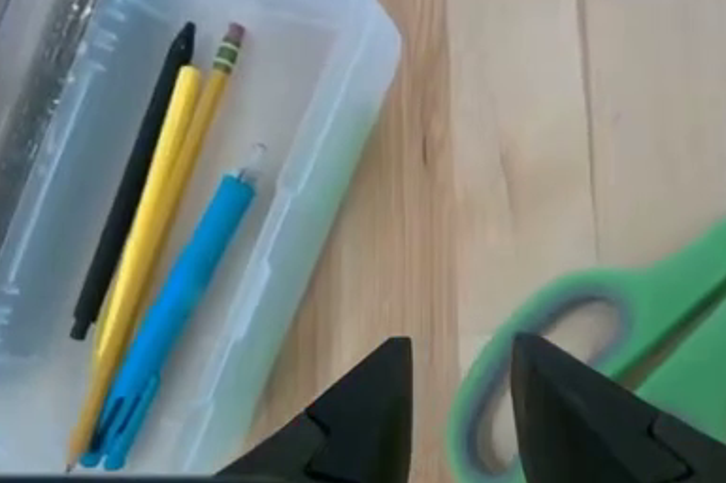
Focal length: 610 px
**To line up the gripper with the black pen located at (100, 270), which way, right or left, should the gripper be moved in the camera's view?**
left

**To slide the black pen located at (100, 270) toward the centre of the photo, which side of it should you push on, left or right?**
left

